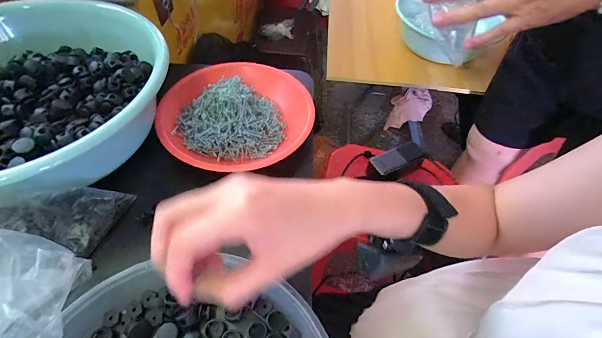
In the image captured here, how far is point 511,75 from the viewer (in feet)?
2.055

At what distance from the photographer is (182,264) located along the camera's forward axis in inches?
7.25

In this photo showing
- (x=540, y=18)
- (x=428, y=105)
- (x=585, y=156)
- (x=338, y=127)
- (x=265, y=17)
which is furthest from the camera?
(x=338, y=127)

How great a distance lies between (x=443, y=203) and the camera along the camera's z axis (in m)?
0.280

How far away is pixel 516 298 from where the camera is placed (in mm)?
248

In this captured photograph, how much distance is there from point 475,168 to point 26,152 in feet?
3.204

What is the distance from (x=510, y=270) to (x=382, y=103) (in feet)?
4.172

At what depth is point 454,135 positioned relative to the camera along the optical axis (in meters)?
1.696

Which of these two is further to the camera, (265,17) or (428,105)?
(265,17)

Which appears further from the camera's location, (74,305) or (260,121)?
(260,121)

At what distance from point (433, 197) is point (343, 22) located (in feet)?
2.969

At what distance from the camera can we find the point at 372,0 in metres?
1.018

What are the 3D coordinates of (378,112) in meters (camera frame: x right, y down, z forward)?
(0.395, -0.286, 1.586)

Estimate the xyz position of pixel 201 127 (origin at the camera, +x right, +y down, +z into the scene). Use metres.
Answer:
(-0.122, -0.050, 0.380)

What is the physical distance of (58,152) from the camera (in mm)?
268

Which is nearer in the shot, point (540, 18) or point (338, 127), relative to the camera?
point (540, 18)

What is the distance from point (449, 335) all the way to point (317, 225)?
0.249 m

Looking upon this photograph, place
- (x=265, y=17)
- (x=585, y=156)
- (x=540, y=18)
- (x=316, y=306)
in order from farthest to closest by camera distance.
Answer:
(x=265, y=17) → (x=316, y=306) → (x=540, y=18) → (x=585, y=156)

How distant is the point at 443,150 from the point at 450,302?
1279 mm

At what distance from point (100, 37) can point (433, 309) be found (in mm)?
558

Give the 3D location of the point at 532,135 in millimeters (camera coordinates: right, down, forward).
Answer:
(560, -80, 756)

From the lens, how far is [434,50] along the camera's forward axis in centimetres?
84.8

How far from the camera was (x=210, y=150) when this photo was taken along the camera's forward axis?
0.377 metres
